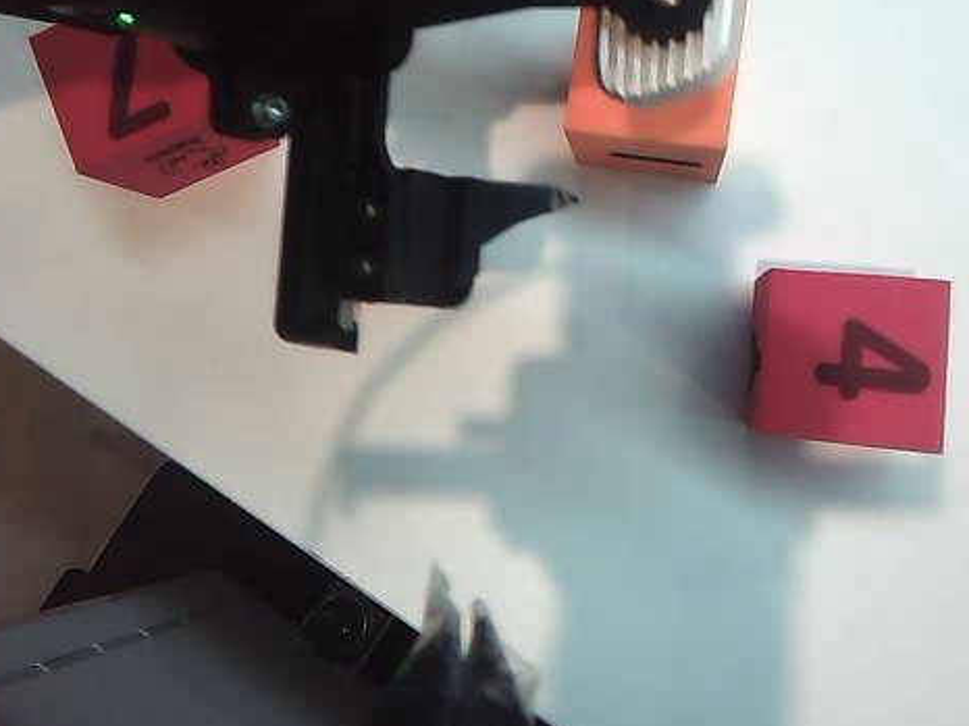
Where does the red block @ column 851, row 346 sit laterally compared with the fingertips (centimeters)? 9.2 cm right
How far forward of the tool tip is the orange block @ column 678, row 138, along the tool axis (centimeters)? approx. 20.1 cm
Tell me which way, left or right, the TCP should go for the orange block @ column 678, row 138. right
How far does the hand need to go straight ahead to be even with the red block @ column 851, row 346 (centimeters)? approx. 16.1 cm
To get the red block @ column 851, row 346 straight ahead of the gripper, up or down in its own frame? down
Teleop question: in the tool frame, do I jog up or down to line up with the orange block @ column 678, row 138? down
